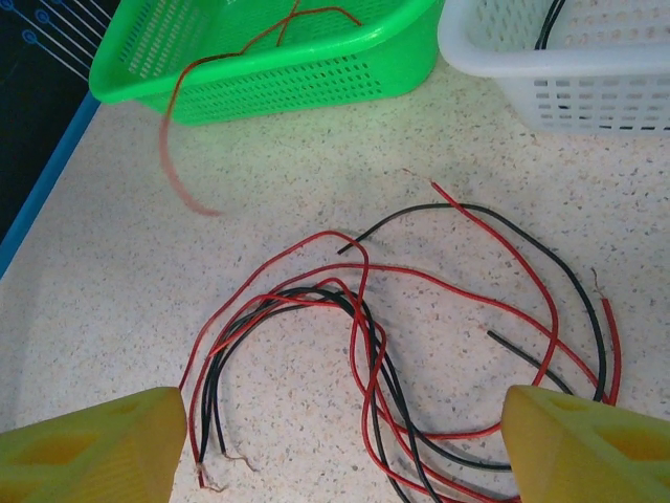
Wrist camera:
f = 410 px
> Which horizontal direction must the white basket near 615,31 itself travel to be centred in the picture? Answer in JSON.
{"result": "left"}
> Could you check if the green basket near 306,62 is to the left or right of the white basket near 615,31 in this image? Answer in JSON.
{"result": "left"}
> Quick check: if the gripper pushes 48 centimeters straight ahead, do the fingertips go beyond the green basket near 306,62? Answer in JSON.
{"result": true}
